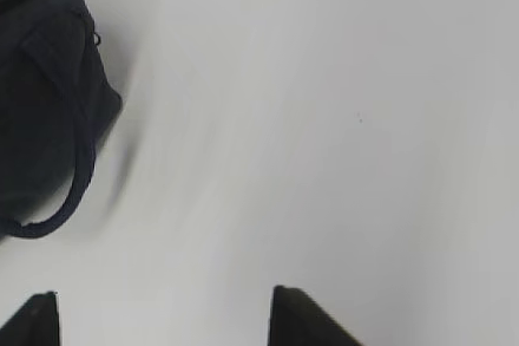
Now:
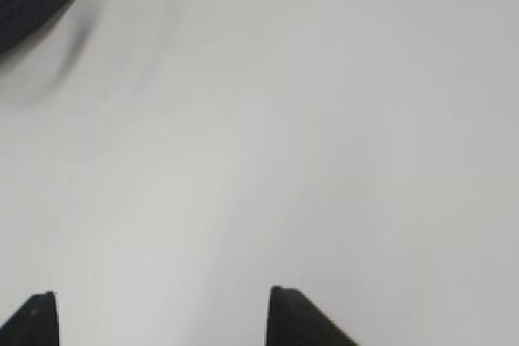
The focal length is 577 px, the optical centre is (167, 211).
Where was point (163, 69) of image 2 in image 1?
[203, 195]
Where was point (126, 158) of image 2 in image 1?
[171, 296]
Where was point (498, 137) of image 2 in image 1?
[512, 276]
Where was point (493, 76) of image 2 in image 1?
[518, 202]
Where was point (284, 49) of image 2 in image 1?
[317, 170]
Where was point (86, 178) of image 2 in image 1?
[137, 318]
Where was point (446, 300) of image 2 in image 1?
out of view
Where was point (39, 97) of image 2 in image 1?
[94, 229]
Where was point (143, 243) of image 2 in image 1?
out of view
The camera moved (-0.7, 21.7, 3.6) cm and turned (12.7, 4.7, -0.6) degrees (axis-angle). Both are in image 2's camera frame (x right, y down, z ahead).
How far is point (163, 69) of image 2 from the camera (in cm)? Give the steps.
Same point in image 1: (203, 195)
Lens distortion: small
Without the rotation = (203, 195) rotated by (-12.7, -4.7, 0.6) degrees = (155, 324)
Shift in y = 324 − 69 = 255 px
Pixels from centre = 324 − 211 = 113 px
Depth = (focal length × move down − pixels from centre × move ahead) / shift = (577 × 21.7 − 113 × 3.6) / 255 = (12520.9 − 406.8) / 255 = 12114.1 / 255 = 47.5 cm
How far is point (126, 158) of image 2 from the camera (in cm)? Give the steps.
Same point in image 1: (171, 296)
Lens distortion: small
Without the rotation = (171, 296) rotated by (-12.7, -4.7, 0.6) degrees = (121, 434)
Shift in y = 434 − 158 = 276 px
Pixels from centre = 434 − 211 = 223 px
Depth = (focal length × move down − pixels from centre × move ahead) / shift = (577 × 21.7 − 223 × 3.6) / 276 = (12520.9 − 802.8) / 276 = 11718.1 / 276 = 42.5 cm
